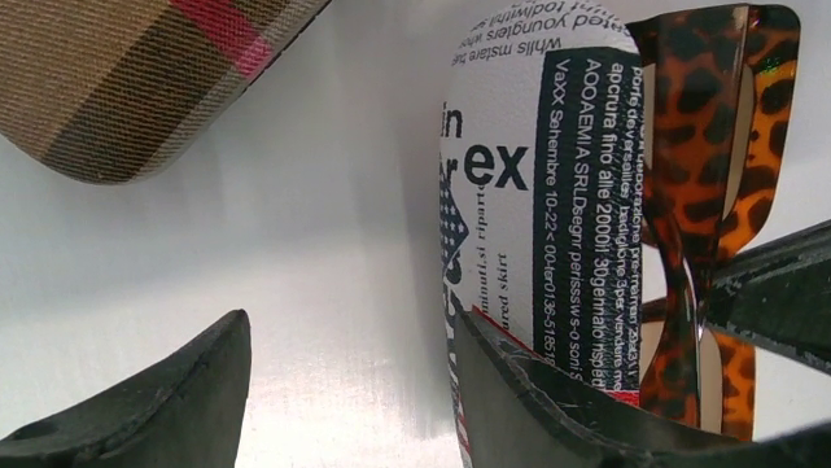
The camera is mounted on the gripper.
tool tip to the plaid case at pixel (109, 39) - 8.8cm
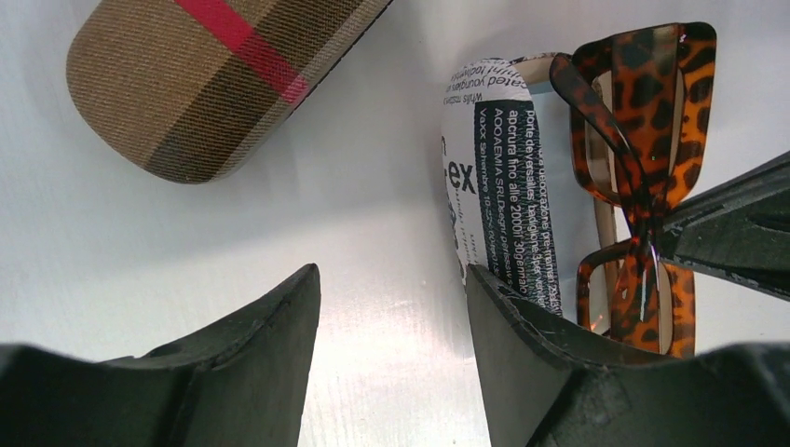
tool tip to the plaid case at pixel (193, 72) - 9.2cm
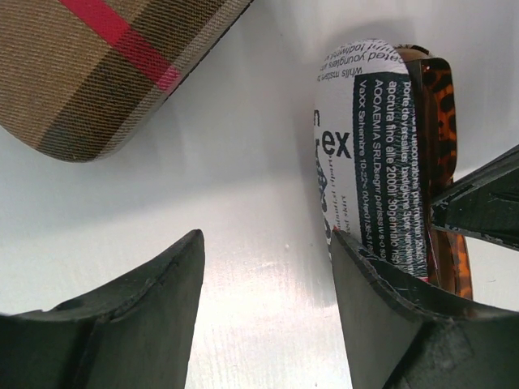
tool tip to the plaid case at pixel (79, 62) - 9.5cm
